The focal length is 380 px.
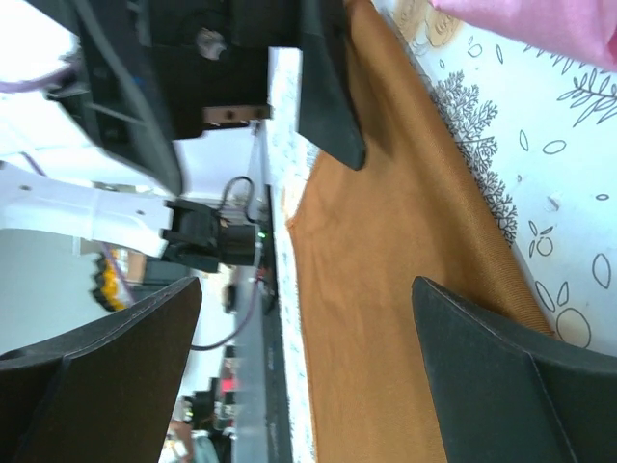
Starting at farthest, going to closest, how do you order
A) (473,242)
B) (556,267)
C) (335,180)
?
1. (335,180)
2. (473,242)
3. (556,267)

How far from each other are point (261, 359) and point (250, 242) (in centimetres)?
17.2

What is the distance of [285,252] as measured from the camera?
443 mm

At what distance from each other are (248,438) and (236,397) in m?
0.21

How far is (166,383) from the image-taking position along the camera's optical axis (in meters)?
0.11

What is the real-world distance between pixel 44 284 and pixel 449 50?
10.457 feet

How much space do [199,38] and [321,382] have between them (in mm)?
246

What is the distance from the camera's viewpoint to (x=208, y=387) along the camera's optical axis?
1.14m

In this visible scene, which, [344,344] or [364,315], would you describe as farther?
[344,344]

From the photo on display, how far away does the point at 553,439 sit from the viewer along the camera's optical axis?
0.07 m

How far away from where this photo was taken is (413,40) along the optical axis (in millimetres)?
194

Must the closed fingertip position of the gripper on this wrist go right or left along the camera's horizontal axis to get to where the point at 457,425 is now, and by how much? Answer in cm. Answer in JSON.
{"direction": "right", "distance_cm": 4.3}

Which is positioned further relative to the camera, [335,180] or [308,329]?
[308,329]

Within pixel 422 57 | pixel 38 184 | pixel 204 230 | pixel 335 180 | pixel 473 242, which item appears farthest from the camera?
pixel 204 230

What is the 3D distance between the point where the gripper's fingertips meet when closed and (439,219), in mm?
63

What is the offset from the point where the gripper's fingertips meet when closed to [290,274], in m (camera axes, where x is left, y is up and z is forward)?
(0.019, -0.023, 0.266)

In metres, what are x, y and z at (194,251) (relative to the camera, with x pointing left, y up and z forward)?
(0.151, -0.020, 0.499)

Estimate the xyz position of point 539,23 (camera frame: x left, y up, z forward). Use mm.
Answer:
(-59, 54, 96)

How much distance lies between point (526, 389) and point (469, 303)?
4.3cm

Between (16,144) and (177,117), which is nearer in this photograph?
(177,117)

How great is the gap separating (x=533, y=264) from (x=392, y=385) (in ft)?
0.33

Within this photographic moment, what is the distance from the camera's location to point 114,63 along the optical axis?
0.518ft

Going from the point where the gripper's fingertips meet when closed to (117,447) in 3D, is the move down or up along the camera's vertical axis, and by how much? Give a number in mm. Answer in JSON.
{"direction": "down", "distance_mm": 29}

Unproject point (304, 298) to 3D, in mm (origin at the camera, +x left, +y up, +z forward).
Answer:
(4, -58, 351)

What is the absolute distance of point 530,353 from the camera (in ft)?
0.24

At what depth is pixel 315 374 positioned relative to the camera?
0.994 feet

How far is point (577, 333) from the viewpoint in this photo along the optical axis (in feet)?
0.33
